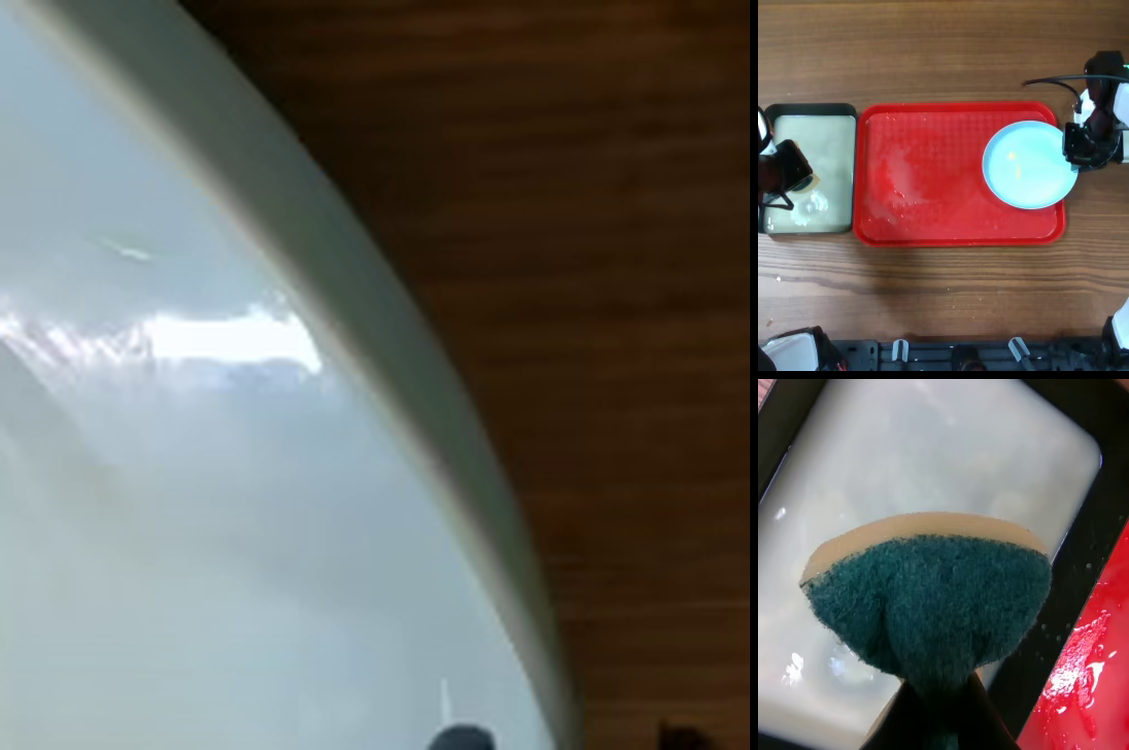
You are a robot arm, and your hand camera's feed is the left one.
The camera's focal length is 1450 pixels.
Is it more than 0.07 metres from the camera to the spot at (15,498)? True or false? True
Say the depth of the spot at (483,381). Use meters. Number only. 0.119
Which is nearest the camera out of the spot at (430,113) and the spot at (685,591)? spot at (430,113)
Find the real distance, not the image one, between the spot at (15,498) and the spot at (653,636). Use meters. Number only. 0.057
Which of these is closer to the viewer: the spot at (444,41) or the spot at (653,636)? spot at (444,41)
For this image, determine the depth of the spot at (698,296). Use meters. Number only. 0.111
